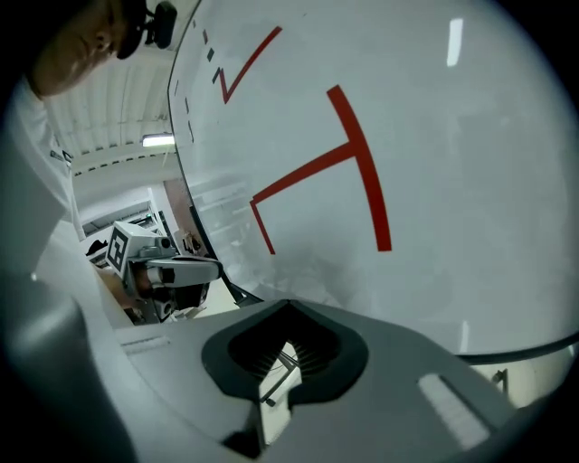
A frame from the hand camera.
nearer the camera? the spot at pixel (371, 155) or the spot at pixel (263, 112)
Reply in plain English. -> The spot at pixel (371, 155) sits closer.
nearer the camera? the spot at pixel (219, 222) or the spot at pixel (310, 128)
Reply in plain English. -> The spot at pixel (310, 128) sits closer.
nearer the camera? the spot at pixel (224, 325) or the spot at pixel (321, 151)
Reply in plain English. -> The spot at pixel (224, 325) sits closer.
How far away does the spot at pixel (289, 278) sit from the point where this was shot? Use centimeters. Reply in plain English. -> Roughly 18.8 cm from the viewpoint.
